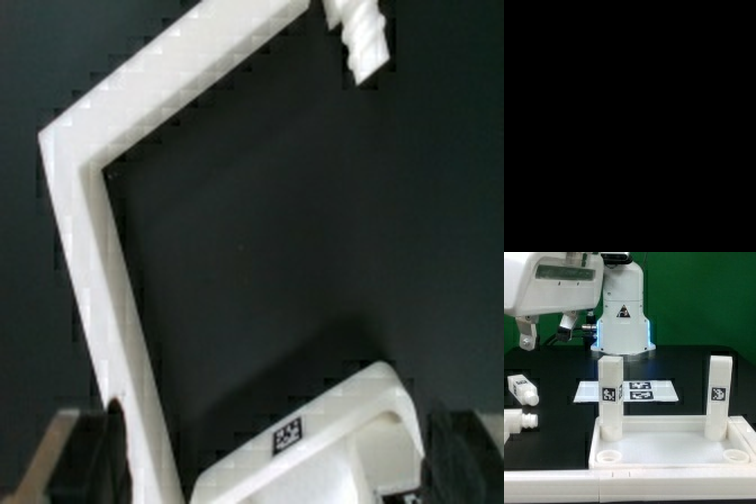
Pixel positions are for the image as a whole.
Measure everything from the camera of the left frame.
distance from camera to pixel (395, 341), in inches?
I'd estimate 9.4 inches.
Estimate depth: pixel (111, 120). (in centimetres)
Close to 21.0 centimetres.
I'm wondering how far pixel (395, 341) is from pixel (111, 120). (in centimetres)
My estimate is 19.7 centimetres.
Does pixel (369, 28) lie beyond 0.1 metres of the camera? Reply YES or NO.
YES
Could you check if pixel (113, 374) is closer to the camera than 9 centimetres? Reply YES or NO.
NO
